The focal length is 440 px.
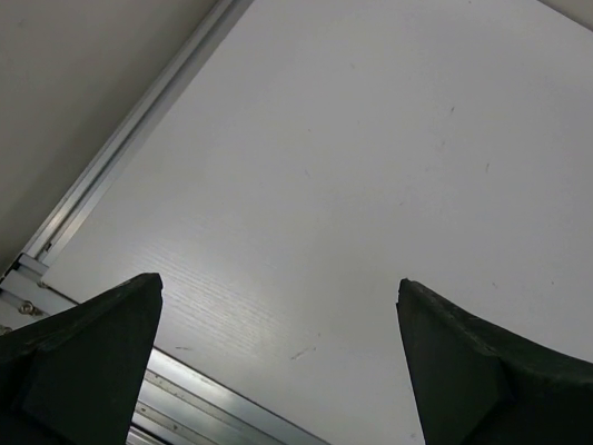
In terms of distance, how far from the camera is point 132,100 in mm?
530

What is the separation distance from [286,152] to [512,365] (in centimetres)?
45.5

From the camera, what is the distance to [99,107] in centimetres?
48.2

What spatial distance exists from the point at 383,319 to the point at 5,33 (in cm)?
42.2

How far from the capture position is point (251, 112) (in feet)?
1.722

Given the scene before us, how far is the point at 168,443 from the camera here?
40.4 cm

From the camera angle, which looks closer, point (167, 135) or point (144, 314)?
point (144, 314)

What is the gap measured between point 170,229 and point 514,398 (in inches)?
16.85

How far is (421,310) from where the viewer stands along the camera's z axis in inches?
4.78

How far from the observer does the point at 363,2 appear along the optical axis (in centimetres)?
61.0

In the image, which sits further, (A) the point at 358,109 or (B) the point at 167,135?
(A) the point at 358,109

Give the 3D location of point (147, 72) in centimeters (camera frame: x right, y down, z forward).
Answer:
(-18.1, -18.2, 53.6)

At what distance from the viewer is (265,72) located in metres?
0.546

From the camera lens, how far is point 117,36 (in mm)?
455

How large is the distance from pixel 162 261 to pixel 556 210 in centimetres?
48.1

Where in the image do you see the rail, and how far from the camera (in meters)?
(218, 413), 0.418 meters

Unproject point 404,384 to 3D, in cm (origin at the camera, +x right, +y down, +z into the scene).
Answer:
(11.3, 16.9, 45.0)
